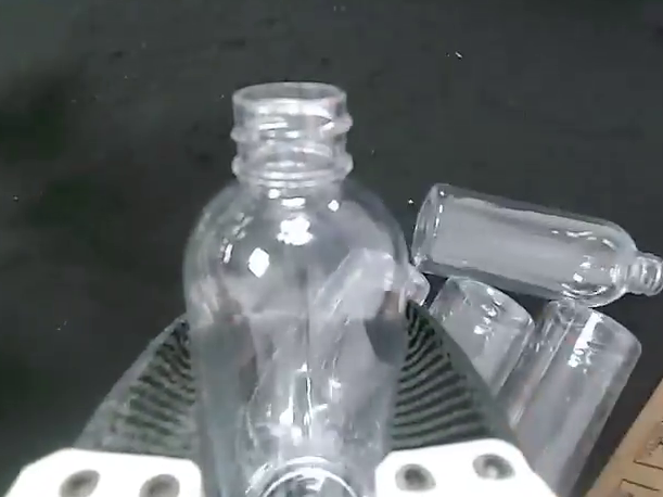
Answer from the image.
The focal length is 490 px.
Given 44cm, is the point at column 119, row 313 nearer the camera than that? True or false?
true

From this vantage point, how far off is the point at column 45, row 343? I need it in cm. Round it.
22

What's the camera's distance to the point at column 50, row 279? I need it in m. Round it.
0.23

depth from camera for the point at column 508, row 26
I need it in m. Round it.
0.27

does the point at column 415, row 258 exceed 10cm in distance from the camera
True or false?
true

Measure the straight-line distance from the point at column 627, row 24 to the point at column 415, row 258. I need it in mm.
188

